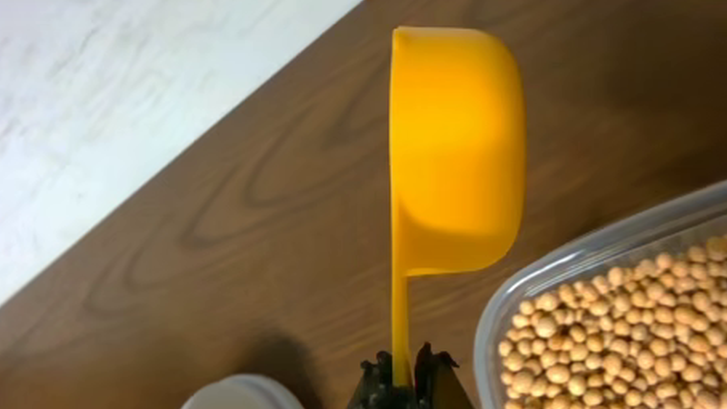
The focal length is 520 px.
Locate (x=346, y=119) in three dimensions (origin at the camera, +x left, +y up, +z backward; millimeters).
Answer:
(12, 67, -413)

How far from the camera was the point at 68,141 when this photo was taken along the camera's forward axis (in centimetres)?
52.5

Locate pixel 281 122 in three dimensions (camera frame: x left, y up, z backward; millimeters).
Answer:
(72, 72, -468)

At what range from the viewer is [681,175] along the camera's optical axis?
245 millimetres

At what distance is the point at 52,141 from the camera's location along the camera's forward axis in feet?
1.71

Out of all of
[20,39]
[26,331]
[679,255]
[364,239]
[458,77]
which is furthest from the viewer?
[26,331]

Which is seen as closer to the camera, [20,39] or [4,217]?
[20,39]

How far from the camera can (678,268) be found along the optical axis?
19.1cm

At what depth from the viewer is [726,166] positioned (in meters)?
0.23

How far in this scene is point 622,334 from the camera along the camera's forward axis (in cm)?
19.5

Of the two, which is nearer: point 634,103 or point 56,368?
point 634,103

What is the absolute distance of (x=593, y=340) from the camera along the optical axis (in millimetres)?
196

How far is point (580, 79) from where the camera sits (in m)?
0.29

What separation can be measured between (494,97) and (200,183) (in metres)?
0.46

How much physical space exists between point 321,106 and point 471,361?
24.5cm

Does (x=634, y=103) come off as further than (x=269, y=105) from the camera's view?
No

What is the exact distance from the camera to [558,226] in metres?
0.28

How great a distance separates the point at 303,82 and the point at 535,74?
218 millimetres

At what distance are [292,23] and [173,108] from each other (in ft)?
0.49

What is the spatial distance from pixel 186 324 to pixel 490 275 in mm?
305

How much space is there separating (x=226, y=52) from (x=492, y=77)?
40.3cm

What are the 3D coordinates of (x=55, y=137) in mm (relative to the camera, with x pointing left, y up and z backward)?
(296, 65, -518)

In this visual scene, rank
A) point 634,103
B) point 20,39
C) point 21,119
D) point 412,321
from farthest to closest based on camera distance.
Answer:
1. point 21,119
2. point 20,39
3. point 412,321
4. point 634,103
